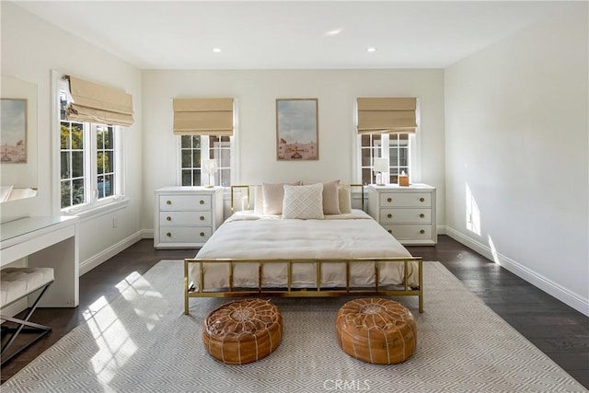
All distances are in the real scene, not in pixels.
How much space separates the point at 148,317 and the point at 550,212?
3664 millimetres

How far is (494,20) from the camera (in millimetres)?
3383

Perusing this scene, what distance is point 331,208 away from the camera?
4.49 metres

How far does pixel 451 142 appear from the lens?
17.0 ft

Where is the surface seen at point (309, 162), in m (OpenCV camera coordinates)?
(0.23, -0.52, 5.32)

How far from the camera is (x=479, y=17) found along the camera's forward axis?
332 cm

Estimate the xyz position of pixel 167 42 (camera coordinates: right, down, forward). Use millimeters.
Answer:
(-1447, -1757, 3965)

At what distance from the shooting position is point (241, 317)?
2279 mm

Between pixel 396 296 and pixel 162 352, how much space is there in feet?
6.43

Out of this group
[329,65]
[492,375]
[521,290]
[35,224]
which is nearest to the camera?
[492,375]

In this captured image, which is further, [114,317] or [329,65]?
[329,65]

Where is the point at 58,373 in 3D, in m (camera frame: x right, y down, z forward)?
(-1.41, 1.06, 2.07)

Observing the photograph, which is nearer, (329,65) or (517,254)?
(517,254)

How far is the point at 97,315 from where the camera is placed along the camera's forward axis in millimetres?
2830

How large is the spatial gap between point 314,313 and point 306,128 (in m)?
3.15

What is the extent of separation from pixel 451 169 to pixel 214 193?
351cm

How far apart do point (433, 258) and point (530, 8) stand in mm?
2761

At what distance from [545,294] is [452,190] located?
226 centimetres

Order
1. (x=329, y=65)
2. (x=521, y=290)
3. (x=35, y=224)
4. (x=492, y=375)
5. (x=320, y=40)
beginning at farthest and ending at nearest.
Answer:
1. (x=329, y=65)
2. (x=320, y=40)
3. (x=521, y=290)
4. (x=35, y=224)
5. (x=492, y=375)

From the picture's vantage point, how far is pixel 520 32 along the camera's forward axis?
3594 mm

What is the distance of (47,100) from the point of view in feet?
10.9

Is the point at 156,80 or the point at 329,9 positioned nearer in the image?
the point at 329,9

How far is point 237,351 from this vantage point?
2090 mm
